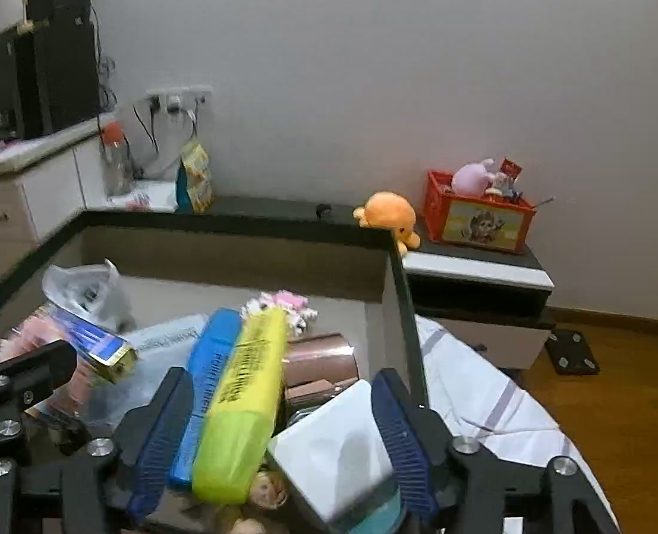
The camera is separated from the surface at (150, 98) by 41 in.
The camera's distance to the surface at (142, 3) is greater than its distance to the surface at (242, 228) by 23 in.
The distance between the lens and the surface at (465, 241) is 42 in.
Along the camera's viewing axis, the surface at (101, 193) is 42 in out.
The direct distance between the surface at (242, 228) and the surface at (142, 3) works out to 46 in.
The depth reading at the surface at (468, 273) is 37 in.
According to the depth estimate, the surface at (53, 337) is 5 in from the camera.
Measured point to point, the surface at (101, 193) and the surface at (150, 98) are 15 in apart.
